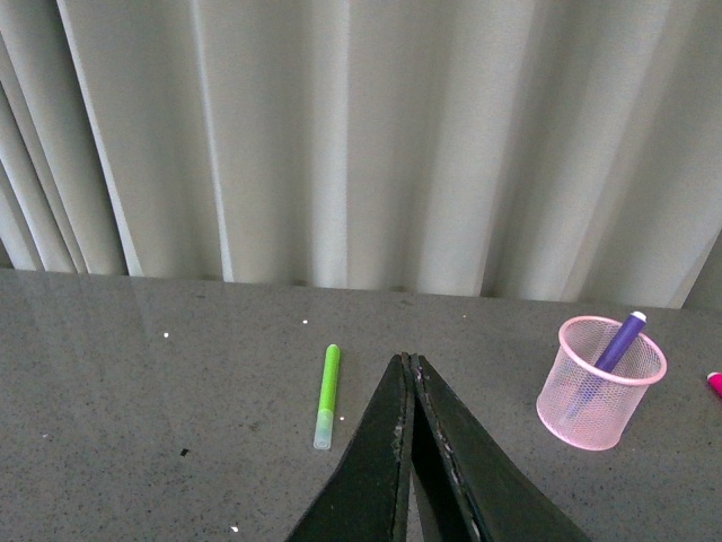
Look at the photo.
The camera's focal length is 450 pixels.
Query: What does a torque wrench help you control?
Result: How tightly a bolt is turned
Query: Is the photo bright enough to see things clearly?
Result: Yes, the scene is lit well enough to make out the objects clearly.
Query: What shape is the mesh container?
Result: It is a round cup shape that tapers towards its base.
Query: Distance, the cup located at x=598, y=385 to point x=165, y=168? (Unit: cm) Return JSON.
Result: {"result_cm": 54.6}
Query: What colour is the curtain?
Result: Pale grey or off-white
